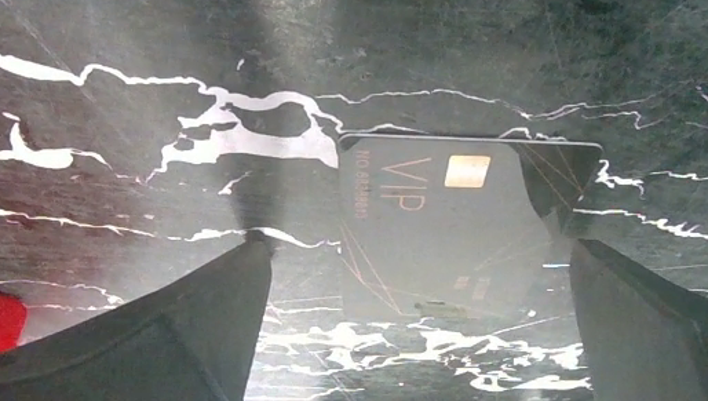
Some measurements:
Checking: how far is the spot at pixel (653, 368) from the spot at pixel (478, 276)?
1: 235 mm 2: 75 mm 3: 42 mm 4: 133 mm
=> 2
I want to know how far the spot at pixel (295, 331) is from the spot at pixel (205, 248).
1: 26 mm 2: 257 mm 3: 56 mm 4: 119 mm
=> 3
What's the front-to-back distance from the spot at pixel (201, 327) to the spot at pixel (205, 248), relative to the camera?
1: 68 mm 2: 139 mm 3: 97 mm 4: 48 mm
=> 4
